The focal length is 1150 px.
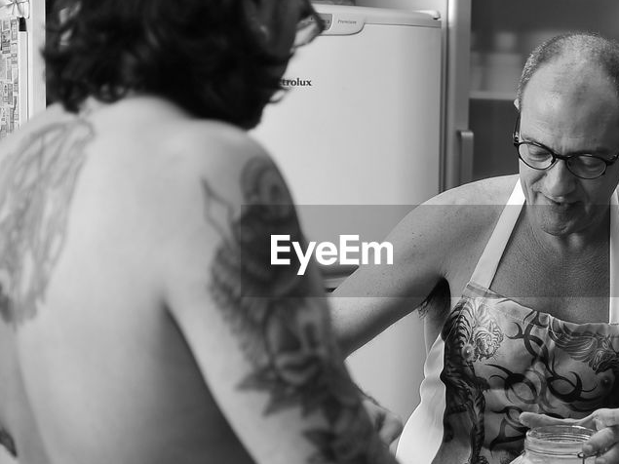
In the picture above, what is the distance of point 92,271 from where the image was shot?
886 millimetres

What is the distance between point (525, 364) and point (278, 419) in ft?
2.79

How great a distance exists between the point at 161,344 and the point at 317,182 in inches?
65.3

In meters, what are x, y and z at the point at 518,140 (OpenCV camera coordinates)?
(0.30, -0.13, 1.64)

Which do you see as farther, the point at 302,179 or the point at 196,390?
the point at 302,179

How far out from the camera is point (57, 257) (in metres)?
0.92

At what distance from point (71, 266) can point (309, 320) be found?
0.19 meters

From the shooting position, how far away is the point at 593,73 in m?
1.57

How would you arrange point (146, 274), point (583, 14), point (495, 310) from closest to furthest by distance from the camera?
point (146, 274) < point (495, 310) < point (583, 14)

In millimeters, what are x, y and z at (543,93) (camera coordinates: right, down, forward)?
(326, -194, 1591)

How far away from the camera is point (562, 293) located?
1743 mm

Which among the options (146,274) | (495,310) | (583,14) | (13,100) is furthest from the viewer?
(583,14)

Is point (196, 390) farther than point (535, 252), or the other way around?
point (535, 252)

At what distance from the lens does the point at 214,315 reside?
853 mm

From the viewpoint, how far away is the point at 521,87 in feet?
5.47

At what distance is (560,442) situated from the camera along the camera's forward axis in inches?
44.7

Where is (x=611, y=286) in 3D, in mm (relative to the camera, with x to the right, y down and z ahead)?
(458, 82, 1717)

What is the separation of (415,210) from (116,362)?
3.26 ft

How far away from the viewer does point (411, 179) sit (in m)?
2.59

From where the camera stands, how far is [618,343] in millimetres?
1659

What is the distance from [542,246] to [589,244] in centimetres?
7

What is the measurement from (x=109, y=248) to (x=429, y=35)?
1803 mm
